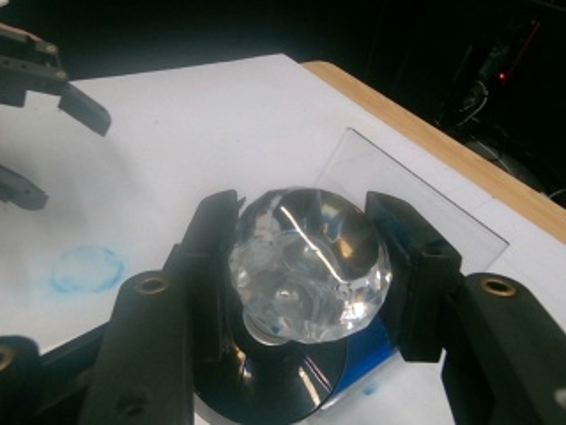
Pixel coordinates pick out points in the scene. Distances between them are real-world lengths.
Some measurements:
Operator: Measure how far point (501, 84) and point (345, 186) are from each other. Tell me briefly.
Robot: Going straight from point (501, 84) to point (345, 186) covers 193.4 centimetres.
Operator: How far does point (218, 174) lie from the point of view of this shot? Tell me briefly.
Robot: In camera coordinates, point (218, 174) has a depth of 37.3 centimetres.
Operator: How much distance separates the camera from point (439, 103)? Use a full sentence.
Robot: Relative to the camera, point (439, 103) sits at a depth of 163.1 centimetres.
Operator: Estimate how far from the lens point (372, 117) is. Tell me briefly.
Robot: Point (372, 117) has a depth from the camera of 51.4 centimetres.
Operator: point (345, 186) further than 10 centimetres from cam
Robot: Yes
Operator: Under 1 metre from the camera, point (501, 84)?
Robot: No
